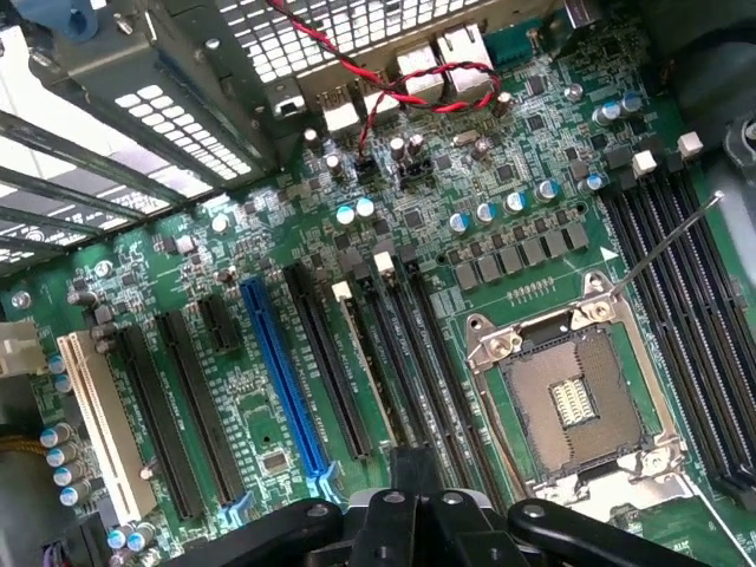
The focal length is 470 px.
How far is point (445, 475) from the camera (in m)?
0.205
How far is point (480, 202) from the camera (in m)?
0.210
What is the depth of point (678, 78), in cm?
20.0
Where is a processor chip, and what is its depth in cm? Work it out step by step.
Pixel: (568, 384)
Opposite edges: (552, 343), (596, 465)
Size in pixels = √((596 - 552)² + (465 - 343)²) = 130 px
Actual size ≈ 5.7 cm
Depth = focal length · actual size / size in pixels = 470 · 5.7 / 130 = 20.6 cm
